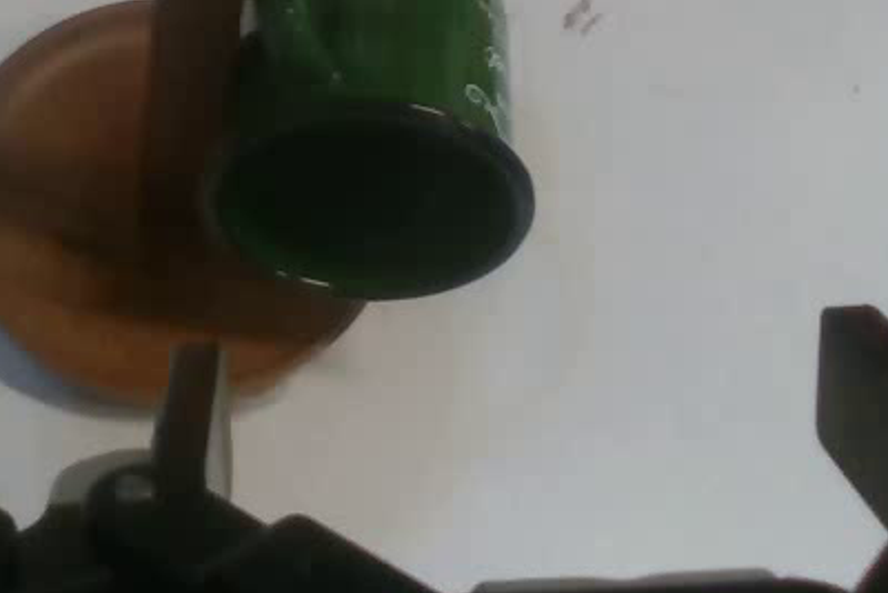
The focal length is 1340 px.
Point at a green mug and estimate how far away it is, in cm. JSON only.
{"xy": [367, 176], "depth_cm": 37.8}
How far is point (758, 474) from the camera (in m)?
0.439
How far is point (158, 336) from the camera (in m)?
0.422
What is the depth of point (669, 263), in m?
0.474
